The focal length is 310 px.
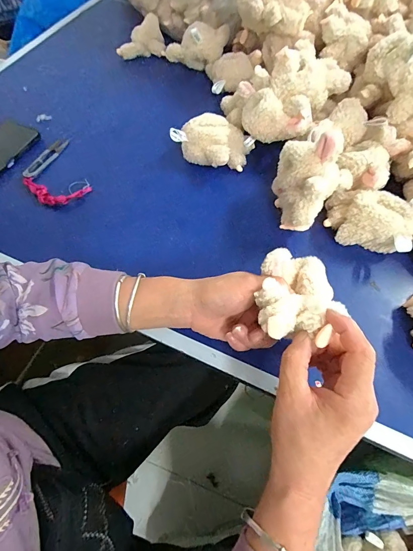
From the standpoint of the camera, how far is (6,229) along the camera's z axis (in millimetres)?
453

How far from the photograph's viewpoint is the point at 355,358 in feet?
0.762

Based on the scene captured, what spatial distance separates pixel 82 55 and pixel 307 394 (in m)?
0.787

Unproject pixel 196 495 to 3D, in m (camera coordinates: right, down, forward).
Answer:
(-0.025, 0.526, 0.734)

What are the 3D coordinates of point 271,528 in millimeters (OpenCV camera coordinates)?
(50, 196, 237)

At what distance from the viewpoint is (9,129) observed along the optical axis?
0.528 meters

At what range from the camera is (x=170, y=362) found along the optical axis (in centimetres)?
43.2

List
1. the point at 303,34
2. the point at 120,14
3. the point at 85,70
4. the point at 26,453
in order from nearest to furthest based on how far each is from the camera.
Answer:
the point at 26,453
the point at 303,34
the point at 85,70
the point at 120,14

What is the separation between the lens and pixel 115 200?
0.482 m

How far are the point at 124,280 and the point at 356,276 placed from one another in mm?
303

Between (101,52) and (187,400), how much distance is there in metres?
0.717

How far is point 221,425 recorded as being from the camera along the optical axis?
2.643ft

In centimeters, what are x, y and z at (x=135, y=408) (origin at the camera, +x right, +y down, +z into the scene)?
(-10.0, 18.7, 43.1)

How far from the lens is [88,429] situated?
0.415 metres

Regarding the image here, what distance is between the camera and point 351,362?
23.3cm

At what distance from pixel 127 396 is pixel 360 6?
0.701m

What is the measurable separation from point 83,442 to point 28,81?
2.230 ft

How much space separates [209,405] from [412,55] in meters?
0.538

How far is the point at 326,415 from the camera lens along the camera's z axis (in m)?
0.229

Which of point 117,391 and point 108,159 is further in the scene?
point 108,159

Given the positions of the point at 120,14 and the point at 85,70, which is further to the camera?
the point at 120,14

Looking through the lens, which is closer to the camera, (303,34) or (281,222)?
(281,222)

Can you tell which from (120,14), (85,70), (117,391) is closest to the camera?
(117,391)
